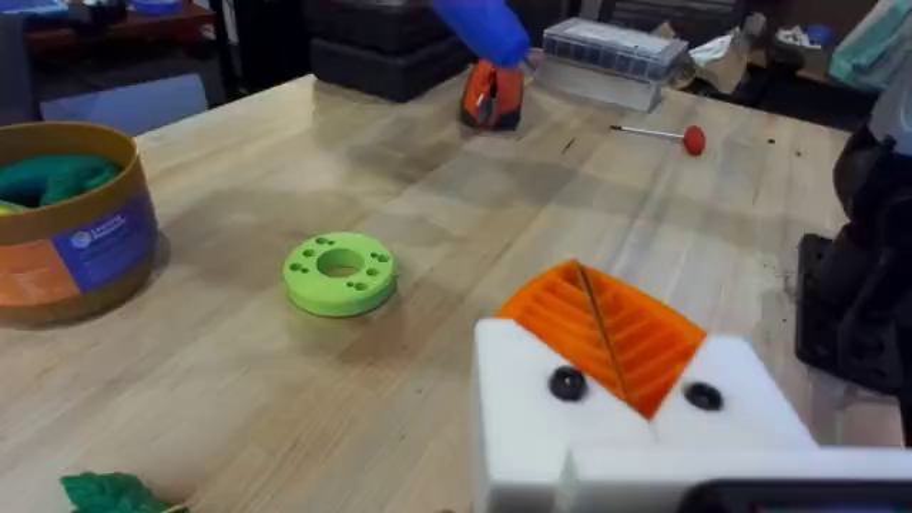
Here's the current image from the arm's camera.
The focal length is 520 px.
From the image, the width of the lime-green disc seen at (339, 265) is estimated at 8.5 centimetres.
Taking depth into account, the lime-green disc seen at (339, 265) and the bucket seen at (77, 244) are 18.0 centimetres apart.
